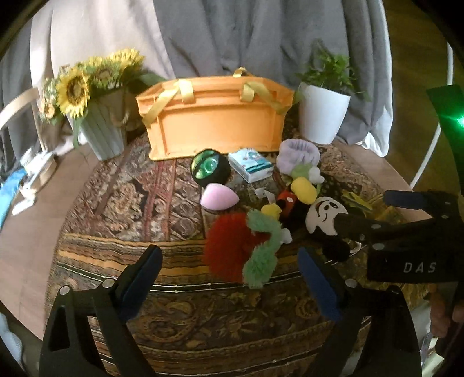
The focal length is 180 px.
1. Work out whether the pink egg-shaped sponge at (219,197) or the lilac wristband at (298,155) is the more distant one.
The lilac wristband is further away.
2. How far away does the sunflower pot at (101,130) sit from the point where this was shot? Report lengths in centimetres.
Close to 30.8 centimetres.
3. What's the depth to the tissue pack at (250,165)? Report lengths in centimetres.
The tissue pack at (250,165) sits about 29.1 centimetres away.
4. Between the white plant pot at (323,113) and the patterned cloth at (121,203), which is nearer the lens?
Pretty sure it's the patterned cloth.
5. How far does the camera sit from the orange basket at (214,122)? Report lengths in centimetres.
About 31.3 centimetres.
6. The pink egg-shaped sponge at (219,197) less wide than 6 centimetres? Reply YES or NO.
YES
